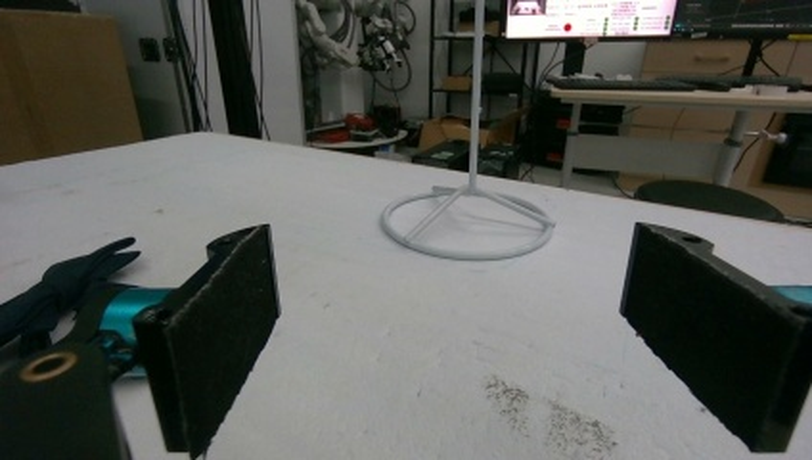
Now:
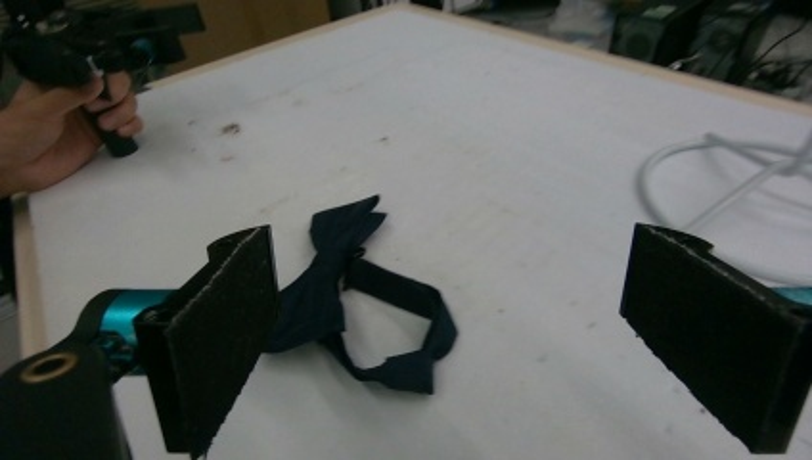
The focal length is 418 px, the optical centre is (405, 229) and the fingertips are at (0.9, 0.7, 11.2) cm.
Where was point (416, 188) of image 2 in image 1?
[183, 239]
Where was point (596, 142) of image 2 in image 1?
[354, 200]
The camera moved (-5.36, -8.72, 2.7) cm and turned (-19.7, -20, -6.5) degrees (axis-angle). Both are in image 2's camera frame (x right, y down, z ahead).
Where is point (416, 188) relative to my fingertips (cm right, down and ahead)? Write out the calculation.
Match in image 1: (183, 239)
Lens distortion: small
Corrected for the turn = (183, 239) rotated by (19.7, 20, 6.5) degrees = (348, 80)
Shift in y = 80 - 188 = -108 px
Pixels from centre = 80 - 229 = -149 px
Depth = (focal length * move down - pixels from centre * move ahead) / shift = (418 * (-8.72) - (-149) * 2.7) / (-108) = (-3644.96 - (-402.3)) / (-108) = -3242.66 / (-108) = 30.0 cm
Right of the camera = (x - centre x) * depth / focal length = (416 - 405) * 30.0 / 418 = 0.8 cm
Down from the camera = (y - centre y) * depth / focal length = (188 - 229) * 30.0 / 418 = -2.9 cm
From the fingertips = (right, down, depth) - fingertips = (0.8, -2.9, 30.0) - (0.9, 0.7, 11.2) = (-0.1, -3.6, 18.8) cm
Between the fingers? no
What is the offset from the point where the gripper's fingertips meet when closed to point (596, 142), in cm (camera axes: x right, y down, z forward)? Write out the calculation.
Match in image 1: (354, 200)
Lens distortion: small
Corrected for the turn = (354, 200) rotated by (19.7, 20, 6.5) degrees = (518, 45)
Shift in y = 45 - 142 = -97 px
Pixels from centre = 45 - 229 = -184 px
Depth = (focal length * move down - pixels from centre * move ahead) / shift = (418 * (-8.72) - (-184) * 2.7) / (-97) = (-3644.96 - (-496.8)) / (-97) = -3148.16 / (-97) = 32.5 cm
Right of the camera = (x - centre x) * depth / focal length = (596 - 405) * 32.5 / 418 = 14.9 cm
Down from the camera = (y - centre y) * depth / focal length = (142 - 229) * 32.5 / 418 = -6.8 cm
From the fingertips = (right, down, depth) - fingertips = (14.9, -6.8, 32.5) - (0.9, 0.7, 11.2) = (14.0, -7.5, 21.3) cm
Between the fingers? no
